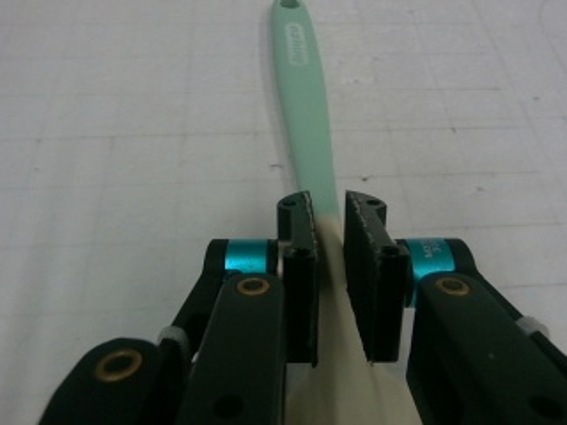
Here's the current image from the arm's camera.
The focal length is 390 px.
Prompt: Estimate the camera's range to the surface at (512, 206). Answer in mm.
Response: 120mm

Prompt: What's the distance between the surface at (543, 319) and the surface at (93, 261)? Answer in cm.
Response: 12.4cm

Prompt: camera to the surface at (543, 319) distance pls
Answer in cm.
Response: 10.3cm

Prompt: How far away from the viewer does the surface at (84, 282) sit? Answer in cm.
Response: 10.4cm

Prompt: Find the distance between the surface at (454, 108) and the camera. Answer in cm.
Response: 13.9cm

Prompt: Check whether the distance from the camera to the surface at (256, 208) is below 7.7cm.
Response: no

